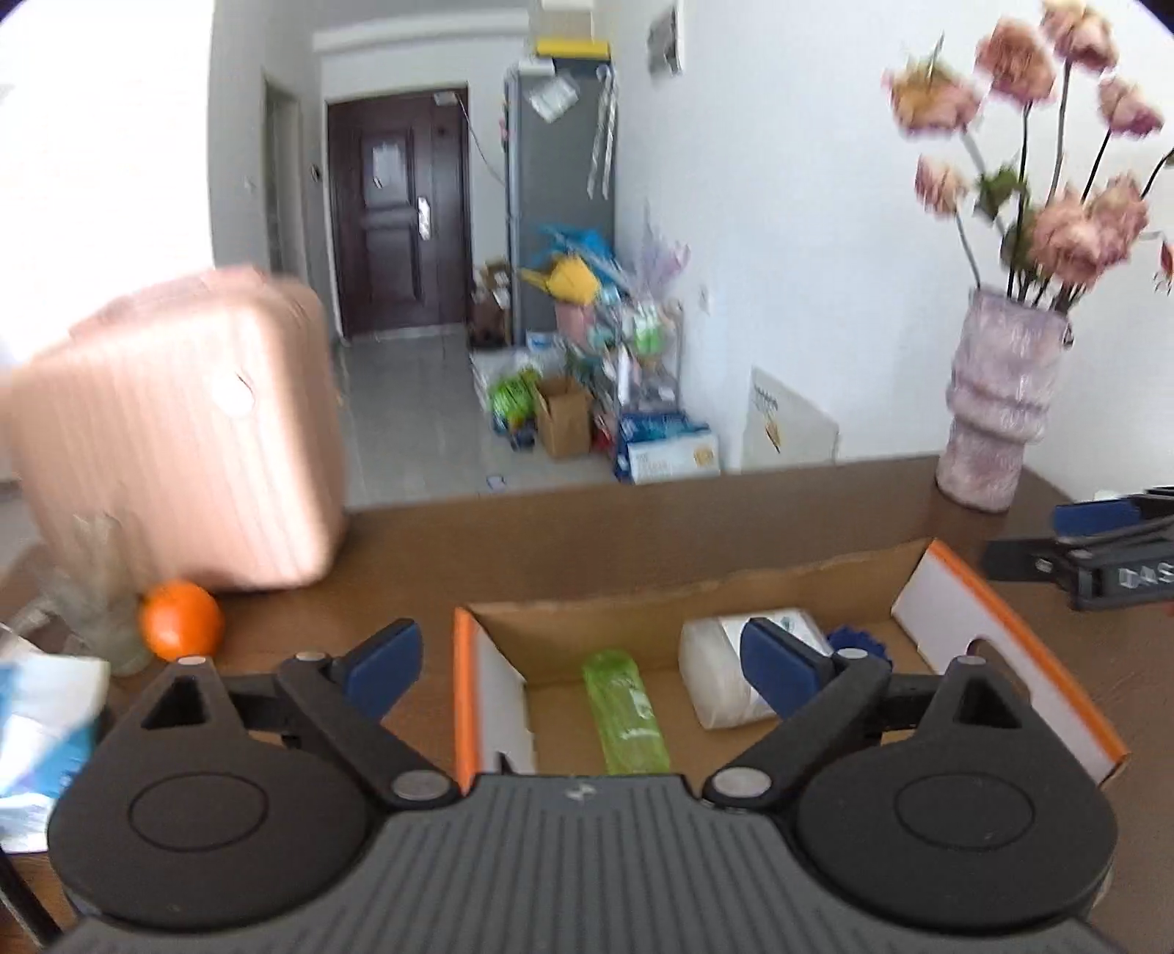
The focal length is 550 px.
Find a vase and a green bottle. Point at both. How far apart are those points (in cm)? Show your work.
Vase: at (1009, 356), depth: about 41.9 cm
Green bottle: at (629, 733), depth: about 26.1 cm
Difference in the image plane: about 48.4 cm
Depth difference = 41.9 - 26.1 = 15.8 cm
Distance = sqrt(difference in the image plane^2 + depth difference^2) = sqrt(48.4^2 + 15.8^2) = 50.9 cm
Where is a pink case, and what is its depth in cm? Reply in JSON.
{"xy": [185, 415], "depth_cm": 29.9}
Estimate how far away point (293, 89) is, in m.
2.543
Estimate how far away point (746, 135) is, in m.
1.277
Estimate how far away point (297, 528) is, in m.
0.364
